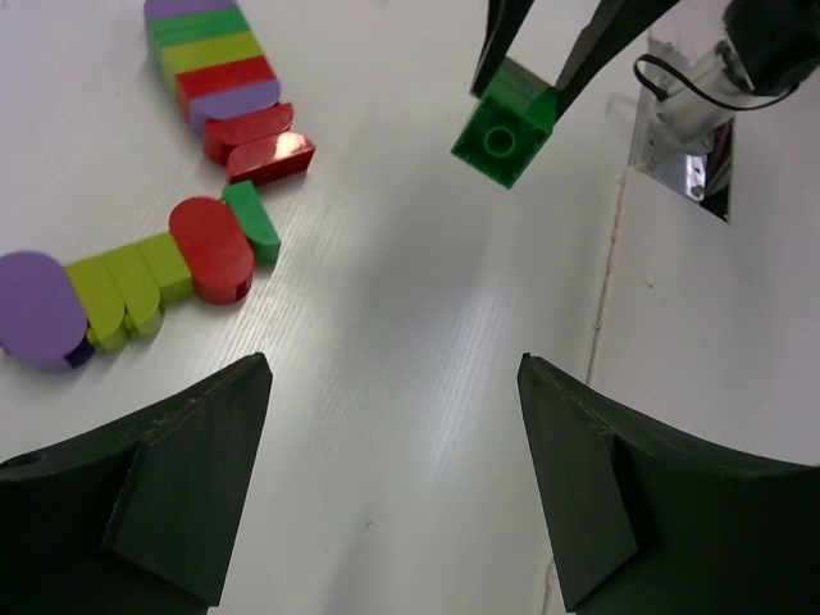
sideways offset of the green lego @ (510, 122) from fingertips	Right 1.9 inches
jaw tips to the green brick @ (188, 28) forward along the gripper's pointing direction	10.8 inches
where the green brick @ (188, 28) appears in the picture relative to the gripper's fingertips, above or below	Above
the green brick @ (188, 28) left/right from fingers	Left 5.6 inches
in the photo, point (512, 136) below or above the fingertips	Above
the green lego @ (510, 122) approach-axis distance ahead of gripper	4.3 inches
